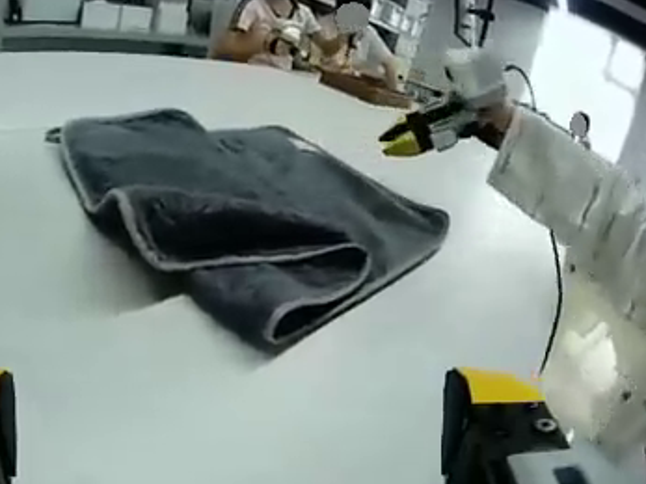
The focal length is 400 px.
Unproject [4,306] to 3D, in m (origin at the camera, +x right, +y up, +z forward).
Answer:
(-0.185, -0.045, 0.177)

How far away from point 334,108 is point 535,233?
598 millimetres

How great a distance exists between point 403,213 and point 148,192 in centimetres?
33.4

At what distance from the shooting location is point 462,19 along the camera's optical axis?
1.752 metres

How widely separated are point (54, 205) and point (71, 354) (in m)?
0.163

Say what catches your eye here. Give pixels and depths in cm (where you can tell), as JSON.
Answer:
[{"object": "towel", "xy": [237, 211], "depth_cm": 26.8}, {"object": "windows", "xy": [594, 77]}]

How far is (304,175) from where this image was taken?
49.0 cm

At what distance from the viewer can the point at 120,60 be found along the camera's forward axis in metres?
0.844

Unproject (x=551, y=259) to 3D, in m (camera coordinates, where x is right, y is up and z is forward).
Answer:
(0.389, -0.039, 0.580)

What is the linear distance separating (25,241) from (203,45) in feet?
8.455

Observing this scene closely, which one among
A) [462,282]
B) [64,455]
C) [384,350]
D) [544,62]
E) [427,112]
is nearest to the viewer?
[64,455]

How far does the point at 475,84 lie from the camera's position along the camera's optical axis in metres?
0.421

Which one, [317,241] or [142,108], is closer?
[317,241]

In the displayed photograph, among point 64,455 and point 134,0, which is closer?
point 64,455

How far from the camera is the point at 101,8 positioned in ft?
5.736

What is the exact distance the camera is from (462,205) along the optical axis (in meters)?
0.639

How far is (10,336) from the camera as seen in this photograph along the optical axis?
0.164 metres

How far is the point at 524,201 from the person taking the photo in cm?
46.0
